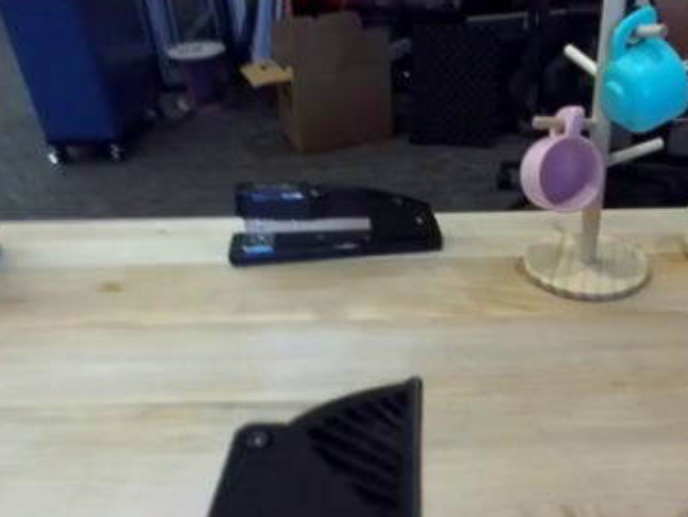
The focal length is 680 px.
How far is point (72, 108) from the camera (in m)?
2.96
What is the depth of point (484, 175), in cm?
287.7
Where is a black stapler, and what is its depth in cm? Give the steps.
Pixel: (311, 222)
Edge pixels: (247, 225), (437, 225)
Size in pixels = 437 − 247 = 190 px
Physical size ≈ 16.3 cm
Distance = focal length × physical size ÷ size in pixels = 680 × 16.3 ÷ 190 = 58.3 cm
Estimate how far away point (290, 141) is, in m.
3.27
